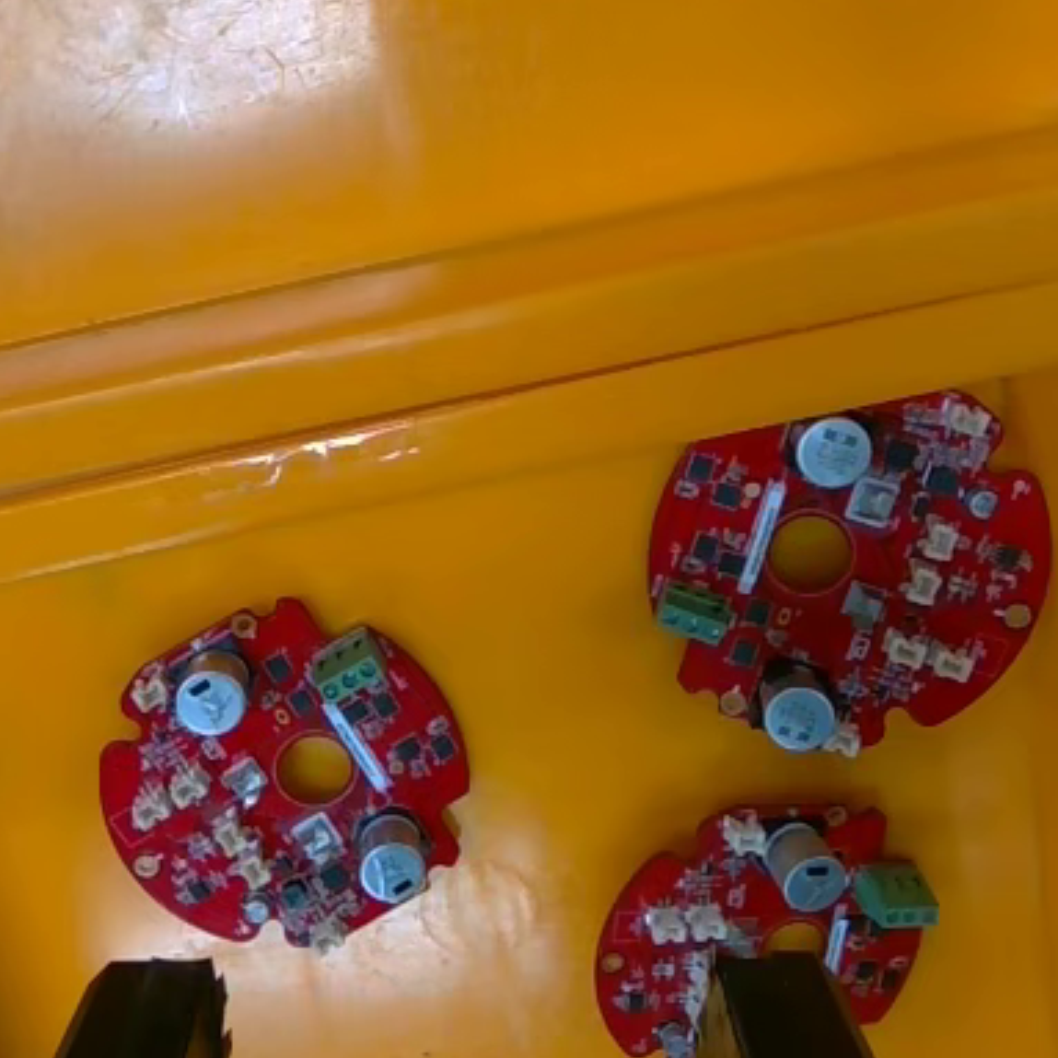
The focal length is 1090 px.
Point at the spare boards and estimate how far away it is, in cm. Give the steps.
Location: (808, 562)
Edges: (656, 618), (1047, 544)
Apparent size = sqrt((1047 - 656)^2 + (618 - 544)^2) = 398 px
True size: about 9.1 cm
Distance = focal length * true size / apparent size = 1090 * 9.1 / 398 = 24.9 cm
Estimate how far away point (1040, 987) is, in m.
0.303
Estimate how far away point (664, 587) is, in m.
0.263
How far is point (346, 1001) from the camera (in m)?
0.306
